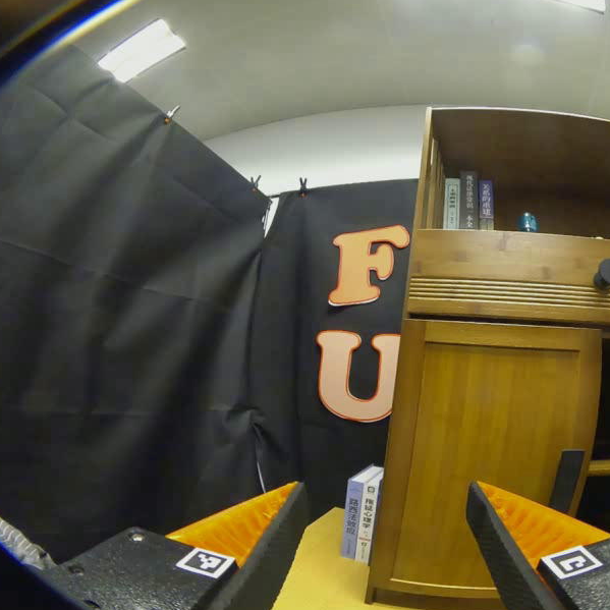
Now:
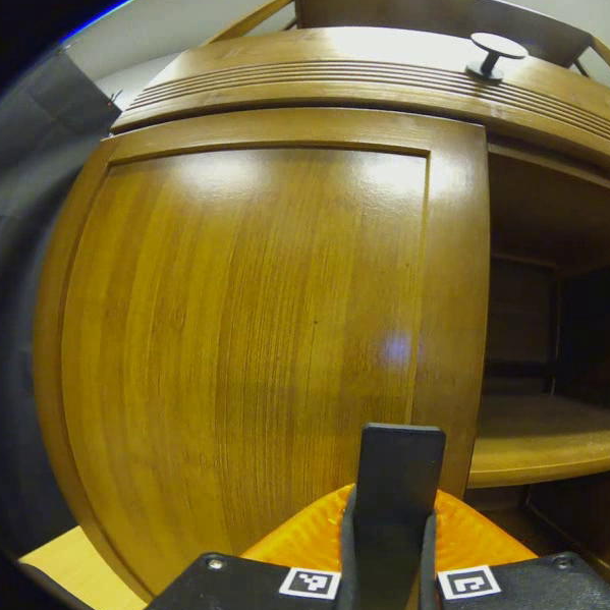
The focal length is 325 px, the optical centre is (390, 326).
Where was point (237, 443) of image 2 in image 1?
[510, 466]
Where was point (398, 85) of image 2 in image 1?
[564, 305]
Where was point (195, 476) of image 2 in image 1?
[487, 482]
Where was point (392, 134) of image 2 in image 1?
[564, 342]
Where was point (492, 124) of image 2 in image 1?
[606, 325]
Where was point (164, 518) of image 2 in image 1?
[460, 506]
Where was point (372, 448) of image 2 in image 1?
[563, 461]
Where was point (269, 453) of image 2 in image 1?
[522, 469]
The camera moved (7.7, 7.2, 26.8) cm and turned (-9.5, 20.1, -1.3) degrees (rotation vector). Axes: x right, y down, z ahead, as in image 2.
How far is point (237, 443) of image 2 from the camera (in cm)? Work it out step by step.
In image 1: (510, 466)
Lens distortion: too large to triangulate
Estimated depth ~ 12.4 cm
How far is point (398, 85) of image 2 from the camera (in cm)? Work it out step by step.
In image 1: (564, 305)
Lens distortion: too large to triangulate
Estimated depth ~ 14.4 cm
